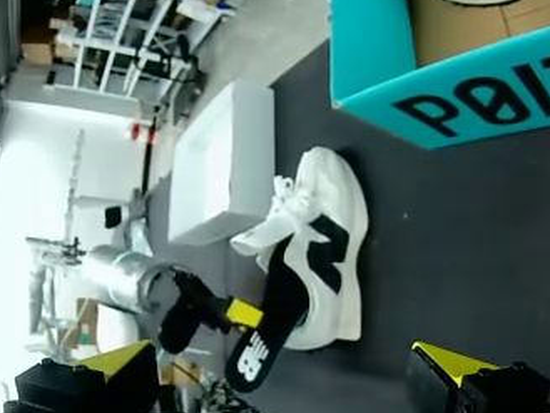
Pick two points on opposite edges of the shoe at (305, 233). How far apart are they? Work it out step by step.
Actual size: about 25.1 cm
Opposite edges: (276, 178), (359, 335)
Size in pixels = sqrt((359 - 276)^2 + (335 - 178)^2) = 178 px
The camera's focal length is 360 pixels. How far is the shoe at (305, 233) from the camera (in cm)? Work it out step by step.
Depth = focal length * actual size / size in pixels = 360 * 25.1 / 178 = 50.8 cm
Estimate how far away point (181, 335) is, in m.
0.465
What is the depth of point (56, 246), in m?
1.546
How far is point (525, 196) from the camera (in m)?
0.298
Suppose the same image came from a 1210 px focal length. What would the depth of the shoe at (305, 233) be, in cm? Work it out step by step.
Depth = focal length * actual size / size in pixels = 1210 * 25.1 / 178 = 170.6 cm
